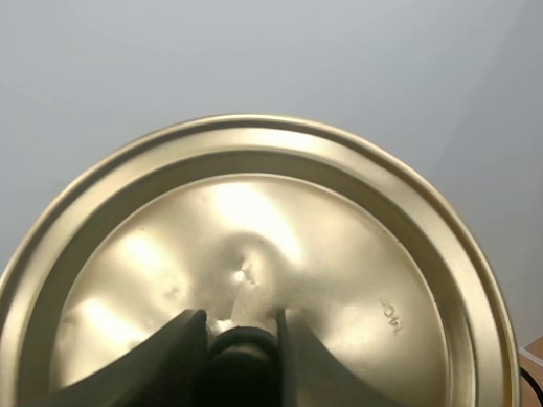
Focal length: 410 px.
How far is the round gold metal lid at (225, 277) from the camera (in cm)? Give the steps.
Actual size ~ 15.9 cm
Endpoints: (15, 253), (504, 309)
Apparent size = sqrt((504 - 15)**2 + (309 - 253)**2) = 492 px
Distance from the camera = focal length * actual size / apparent size = 410 * 15.9 / 492 = 13.2 cm
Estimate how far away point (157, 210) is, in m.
0.146
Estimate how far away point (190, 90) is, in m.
0.442
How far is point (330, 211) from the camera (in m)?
0.143
